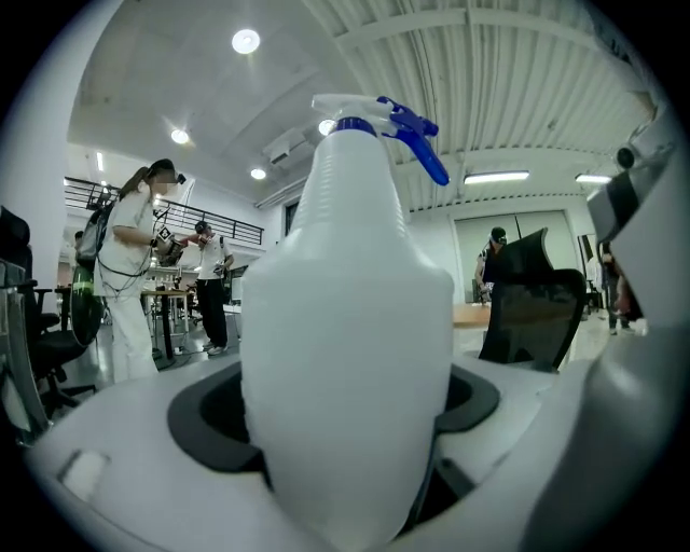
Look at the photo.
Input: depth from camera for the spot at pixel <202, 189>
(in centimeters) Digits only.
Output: 422.1
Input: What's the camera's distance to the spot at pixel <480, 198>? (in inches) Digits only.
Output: 115.0
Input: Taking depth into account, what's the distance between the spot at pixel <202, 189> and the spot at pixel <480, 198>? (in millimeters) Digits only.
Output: 8330
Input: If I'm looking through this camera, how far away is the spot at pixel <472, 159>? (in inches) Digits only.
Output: 67.1
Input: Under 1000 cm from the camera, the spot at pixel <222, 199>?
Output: yes
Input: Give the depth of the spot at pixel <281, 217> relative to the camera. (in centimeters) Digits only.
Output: 602.7
